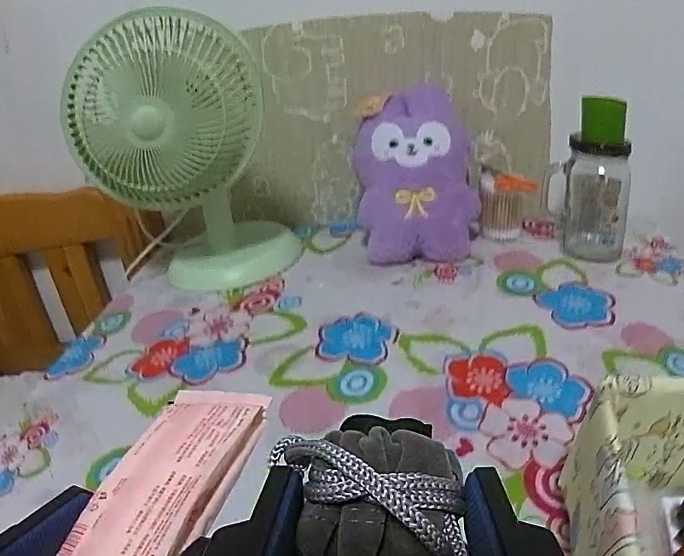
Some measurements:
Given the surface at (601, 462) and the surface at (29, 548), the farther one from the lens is the surface at (601, 462).
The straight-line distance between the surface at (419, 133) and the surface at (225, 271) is 276 millimeters.
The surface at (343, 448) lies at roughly 112 millimeters from the camera.
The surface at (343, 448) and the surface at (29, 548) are 87 millimeters apart.
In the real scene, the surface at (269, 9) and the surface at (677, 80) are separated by 549 millimeters, point to point.
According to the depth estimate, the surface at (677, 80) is 576 millimeters from the camera.
